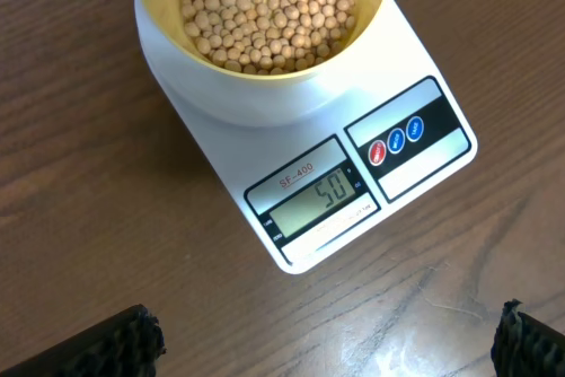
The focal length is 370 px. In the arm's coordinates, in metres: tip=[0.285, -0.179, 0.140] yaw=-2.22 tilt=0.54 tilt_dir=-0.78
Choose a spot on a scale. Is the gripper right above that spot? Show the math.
Scale: pixel (323, 173)
Spot straight below the gripper: (310, 272)
Gap right in the image ~ 0.006 m
Gap up in the image ~ 0.062 m
Image right, in the arm's axes = (cos(yaw), sin(yaw)) = (cos(-2.22), sin(-2.22)) = (-0.605, -0.797)
Image up, in the arm's axes = (-sin(yaw), cos(yaw)) = (0.797, -0.605)
Move = gap right * image right + gap up * image up = 0.006 * (-0.605, -0.797) + 0.062 * (0.797, -0.605) = (0.046, -0.042) m
Goal = tip + move = (0.285, -0.179) + (0.046, -0.042) = (0.331, -0.221) m
Distance to move = sqrt(0.046**2 + (-0.042)**2) = 0.062 m
Lined up (within 0.02 m)? 0.062 >= 0.02, so no
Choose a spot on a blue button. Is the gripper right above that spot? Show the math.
Blue button: pixel (415, 124)
Spot straight below the gripper: (310, 272)
Gap right in the image ~ 0.064 m
Gap up in the image ~ 0.094 m
Image right, in the arm's axes = (cos(yaw), sin(yaw)) = (cos(-2.22), sin(-2.22)) = (-0.605, -0.797)
Image up, in the arm's axes = (-sin(yaw), cos(yaw)) = (0.797, -0.605)
Move = gap right * image right + gap up * image up = 0.064 * (-0.605, -0.797) + 0.094 * (0.797, -0.605) = (0.036, -0.108) m
Goal = tip + move = (0.285, -0.179) + (0.036, -0.108) = (0.321, -0.287) m
Distance to move = sqrt(0.036**2 + (-0.108)**2) = 0.114 m
Lined up (within 0.02 m)? 0.114 >= 0.02, so no
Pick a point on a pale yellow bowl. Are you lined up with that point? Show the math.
Pale yellow bowl: pixel (162, 17)
Spot straight below the gripper: (310, 272)
Gap right in the image ~ -0.070 m
Gap up in the image ~ 0.122 m
Image right, in the arm's axes = (cos(yaw), sin(yaw)) = (cos(-2.22), sin(-2.22)) = (-0.605, -0.797)
Image up, in the arm's axes = (-sin(yaw), cos(yaw)) = (0.797, -0.605)
Move = gap right * image right + gap up * image up = -0.070 * (-0.605, -0.797) + 0.122 * (0.797, -0.605) = (0.140, -0.018) m
Goal = tip + move = (0.285, -0.179) + (0.140, -0.018) = (0.425, -0.197) m
Distance to move = sqrt(0.140**2 + (-0.018)**2) = 0.141 m
Lined up (within 0.02 m)? 0.141 >= 0.02, so no
